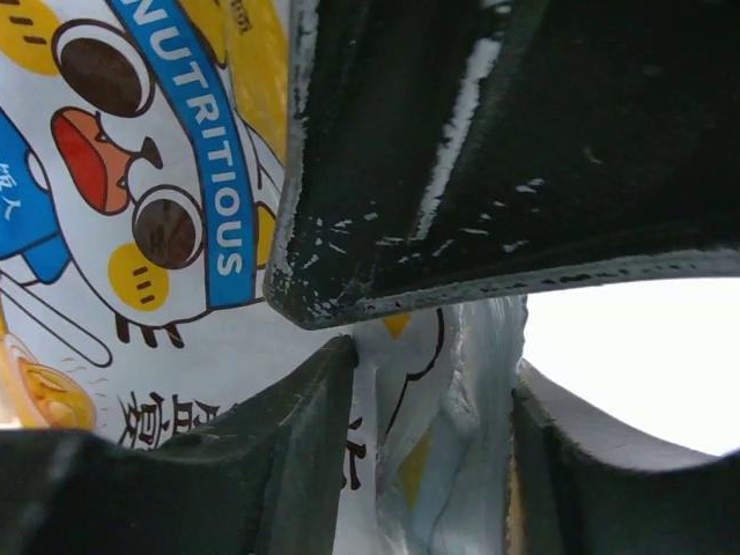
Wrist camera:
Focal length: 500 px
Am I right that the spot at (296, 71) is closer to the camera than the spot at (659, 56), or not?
no

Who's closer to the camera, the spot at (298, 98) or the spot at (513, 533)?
spot at (298, 98)

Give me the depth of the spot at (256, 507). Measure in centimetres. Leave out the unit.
7

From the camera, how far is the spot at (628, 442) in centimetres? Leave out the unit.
7

